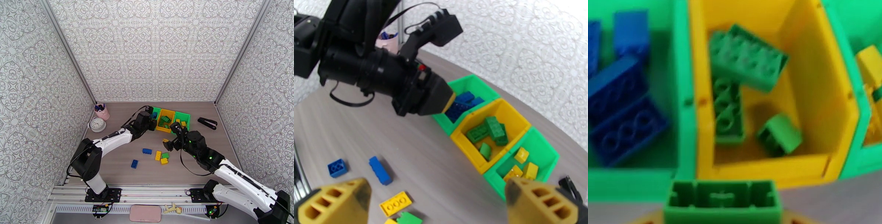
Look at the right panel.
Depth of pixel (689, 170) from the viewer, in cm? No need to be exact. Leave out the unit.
20
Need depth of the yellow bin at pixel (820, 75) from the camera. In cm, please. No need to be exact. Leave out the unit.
26
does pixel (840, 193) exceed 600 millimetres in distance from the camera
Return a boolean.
False
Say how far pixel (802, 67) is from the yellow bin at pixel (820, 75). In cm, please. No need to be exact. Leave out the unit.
3
